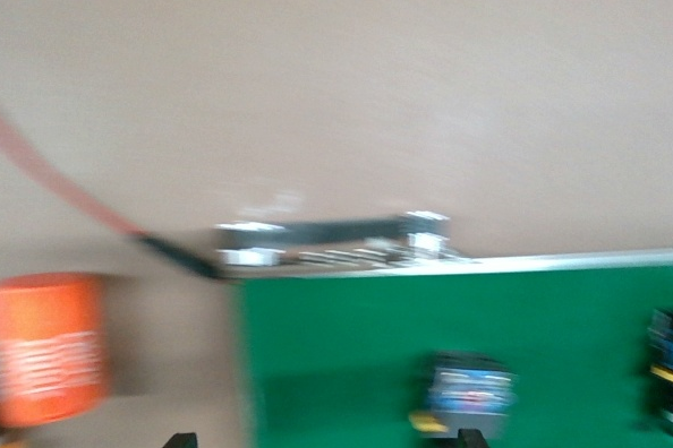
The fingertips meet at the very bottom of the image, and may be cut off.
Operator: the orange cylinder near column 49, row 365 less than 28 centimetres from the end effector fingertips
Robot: yes
